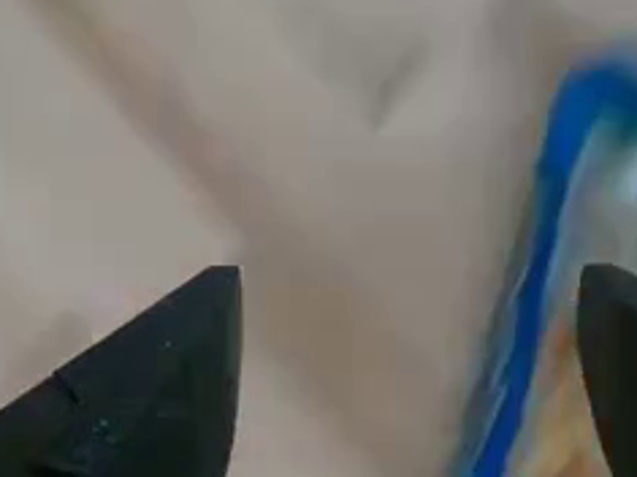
How far is the spot at (258, 239) from where the picture was taken?
20.1 cm
How far is the spot at (321, 275) from where the picture was taken?
19.8 cm
How far is the spot at (261, 234) from where the picture was taken?
20.0 cm
How far is the spot at (367, 23) from where the picture was taken?
18.5 cm
How far is the spot at (527, 424) from where the picture was taken?
18.9 cm
How far is the spot at (180, 196) from where the picture was taken?
20.5 cm
What's the distance to the spot at (9, 467) from the camera position?
6.4 cm
